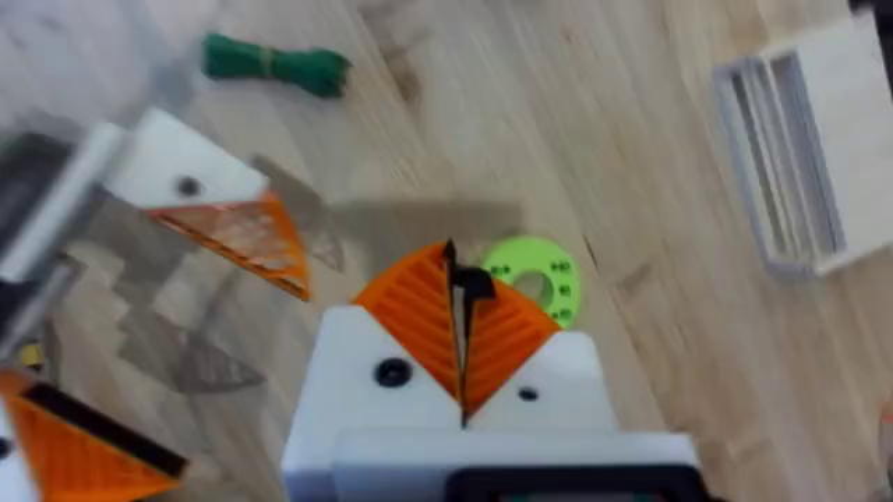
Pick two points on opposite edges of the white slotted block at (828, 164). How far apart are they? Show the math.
Actual span: about 18.2 cm
Endpoints: (787, 49), (862, 257)
Span in pixels = sqrt((862 - 787)^2 + (257 - 49)^2) = 221 px
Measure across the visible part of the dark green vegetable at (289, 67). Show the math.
Actual span: about 9.7 cm
Endpoints: (204, 52), (345, 77)
Span in pixels = sqrt((345 - 204)^2 + (77 - 52)^2) = 143 px
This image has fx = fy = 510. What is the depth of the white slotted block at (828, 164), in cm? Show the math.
Depth = focal length * actual span / span in pixels = 510 * 18.2 / 221 = 42.0 cm
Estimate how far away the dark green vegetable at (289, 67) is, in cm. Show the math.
Depth = focal length * actual span / span in pixels = 510 * 9.7 / 143 = 34.6 cm
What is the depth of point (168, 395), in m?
0.39
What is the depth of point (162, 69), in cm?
36.8
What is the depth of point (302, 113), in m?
0.39
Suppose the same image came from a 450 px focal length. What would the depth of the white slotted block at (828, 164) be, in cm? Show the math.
Depth = focal length * actual span / span in pixels = 450 * 18.2 / 221 = 37.1 cm
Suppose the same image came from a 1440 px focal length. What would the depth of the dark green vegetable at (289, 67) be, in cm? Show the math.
Depth = focal length * actual span / span in pixels = 1440 * 9.7 / 143 = 97.7 cm
